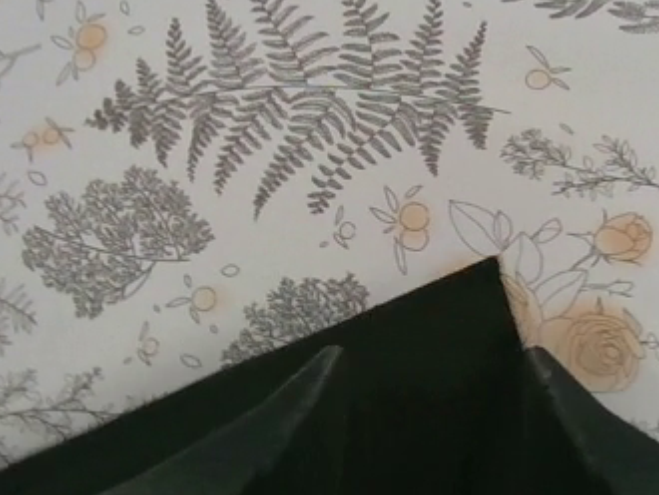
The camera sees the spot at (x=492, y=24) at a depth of 11.2 inches.
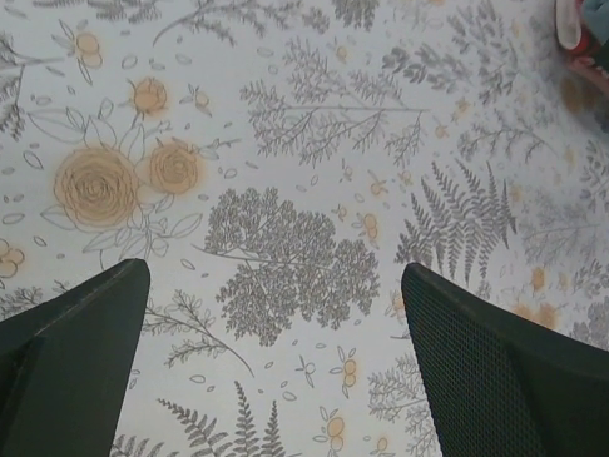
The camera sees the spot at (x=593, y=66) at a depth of 20.4 inches.
